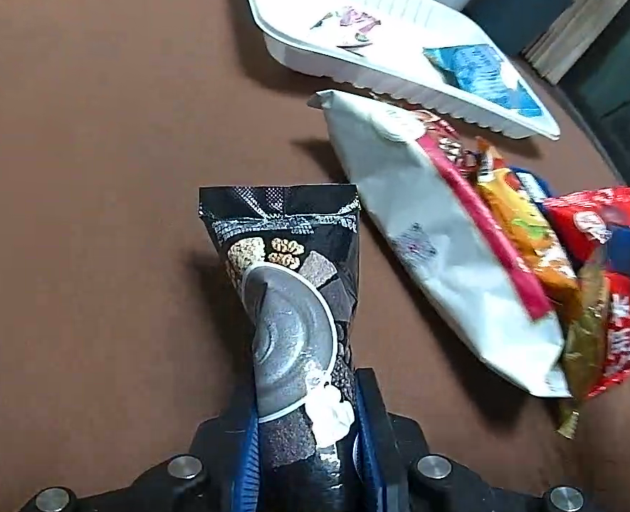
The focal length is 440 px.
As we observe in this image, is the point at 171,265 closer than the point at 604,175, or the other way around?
the point at 171,265

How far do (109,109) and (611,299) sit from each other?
0.275 m

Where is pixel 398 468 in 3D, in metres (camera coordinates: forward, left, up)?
(0.076, -0.016, -0.041)

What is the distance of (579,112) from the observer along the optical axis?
8.908 ft

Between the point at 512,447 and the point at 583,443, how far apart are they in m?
0.068

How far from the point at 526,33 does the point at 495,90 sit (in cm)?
259.6

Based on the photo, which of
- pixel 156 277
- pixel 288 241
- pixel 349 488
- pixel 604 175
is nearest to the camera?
pixel 349 488

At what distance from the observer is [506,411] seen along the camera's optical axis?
0.639 feet

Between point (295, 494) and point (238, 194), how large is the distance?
0.272ft

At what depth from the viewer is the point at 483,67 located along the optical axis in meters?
0.390

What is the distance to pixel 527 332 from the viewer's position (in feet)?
0.608

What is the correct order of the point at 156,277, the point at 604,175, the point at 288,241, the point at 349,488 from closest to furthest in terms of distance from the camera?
the point at 349,488 < the point at 288,241 < the point at 156,277 < the point at 604,175

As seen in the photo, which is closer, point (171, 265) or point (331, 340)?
point (331, 340)

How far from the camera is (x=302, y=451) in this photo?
9.1 centimetres

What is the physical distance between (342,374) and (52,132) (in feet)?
0.599

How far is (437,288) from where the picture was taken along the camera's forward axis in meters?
0.199

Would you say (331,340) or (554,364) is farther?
(554,364)

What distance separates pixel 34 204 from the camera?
0.531 feet

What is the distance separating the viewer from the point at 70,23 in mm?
234

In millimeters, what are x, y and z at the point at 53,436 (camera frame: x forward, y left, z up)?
(121, 88, -60)

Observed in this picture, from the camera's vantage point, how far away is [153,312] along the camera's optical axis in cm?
16.2

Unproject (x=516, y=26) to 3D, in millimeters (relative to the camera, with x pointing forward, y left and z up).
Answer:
(2287, -1264, 1445)

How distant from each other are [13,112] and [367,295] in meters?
0.202
